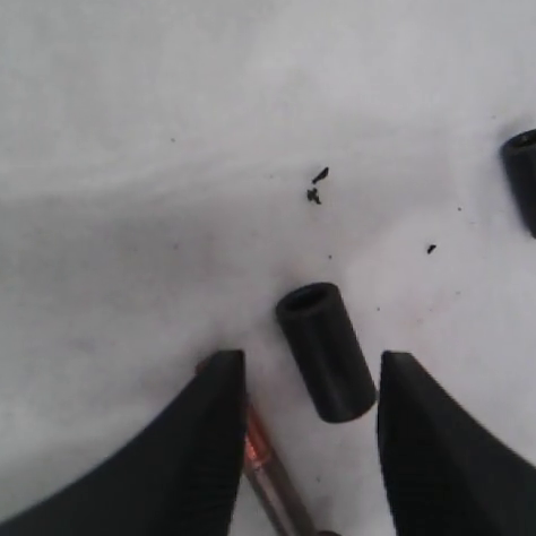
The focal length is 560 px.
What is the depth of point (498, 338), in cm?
19.0
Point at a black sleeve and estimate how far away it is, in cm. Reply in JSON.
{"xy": [327, 351], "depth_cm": 13.9}
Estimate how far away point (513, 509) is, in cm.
6.5
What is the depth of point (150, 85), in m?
0.13
